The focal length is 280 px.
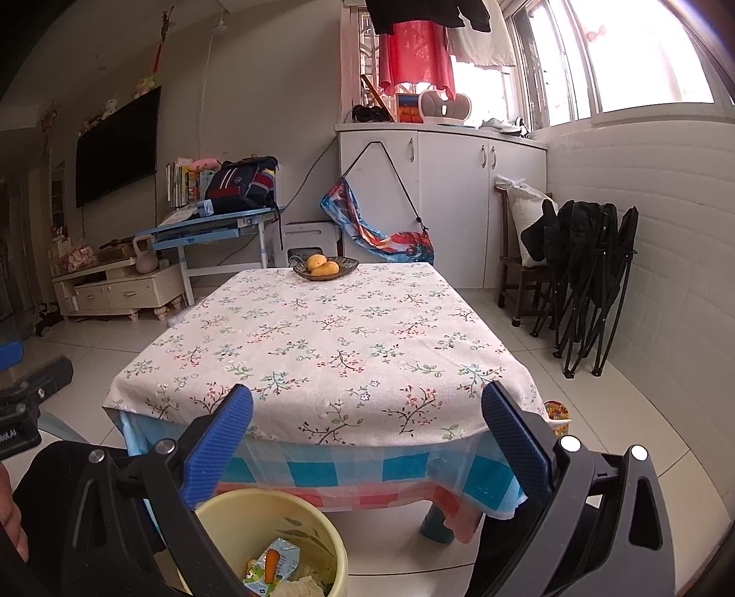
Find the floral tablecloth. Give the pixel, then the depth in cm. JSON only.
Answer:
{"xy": [322, 340], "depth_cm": 35.7}

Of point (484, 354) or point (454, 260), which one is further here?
point (454, 260)

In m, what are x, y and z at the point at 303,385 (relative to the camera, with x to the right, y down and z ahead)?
(-0.062, 0.075, 0.264)

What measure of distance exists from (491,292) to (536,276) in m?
0.402

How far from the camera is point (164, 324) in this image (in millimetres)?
1400

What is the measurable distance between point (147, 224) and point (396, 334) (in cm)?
217.8

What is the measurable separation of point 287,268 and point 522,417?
670mm

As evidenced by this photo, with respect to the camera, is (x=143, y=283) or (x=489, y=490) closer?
(x=489, y=490)

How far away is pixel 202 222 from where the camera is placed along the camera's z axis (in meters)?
1.134

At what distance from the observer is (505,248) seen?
143.5 cm

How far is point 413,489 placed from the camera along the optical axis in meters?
0.336

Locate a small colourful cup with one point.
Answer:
[557, 413]

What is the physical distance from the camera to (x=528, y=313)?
1.283m

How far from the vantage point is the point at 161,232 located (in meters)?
1.176

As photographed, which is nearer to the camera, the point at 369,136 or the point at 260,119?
the point at 369,136

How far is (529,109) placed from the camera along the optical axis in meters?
1.338

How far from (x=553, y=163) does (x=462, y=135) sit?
1.862 feet

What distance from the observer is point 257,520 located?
1.056 ft

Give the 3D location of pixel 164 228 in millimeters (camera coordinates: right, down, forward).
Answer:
(-1025, -406, 1117)
